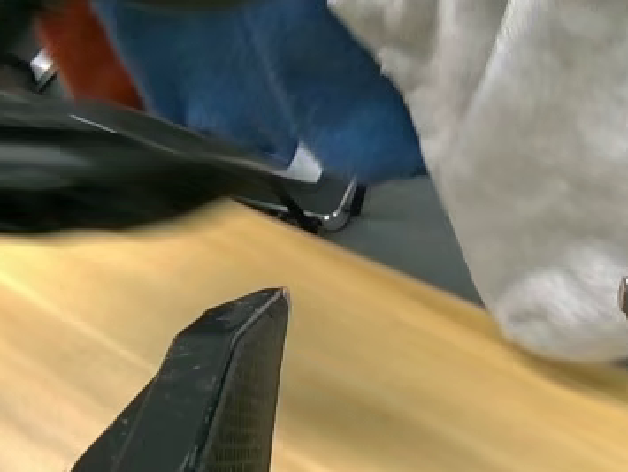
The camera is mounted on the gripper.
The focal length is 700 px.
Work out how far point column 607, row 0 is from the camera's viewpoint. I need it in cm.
20.2
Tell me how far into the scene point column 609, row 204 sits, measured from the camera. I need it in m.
0.242
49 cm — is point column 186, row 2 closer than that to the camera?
yes
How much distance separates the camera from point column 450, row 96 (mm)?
257
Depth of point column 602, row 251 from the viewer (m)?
0.258
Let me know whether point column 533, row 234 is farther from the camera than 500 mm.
no
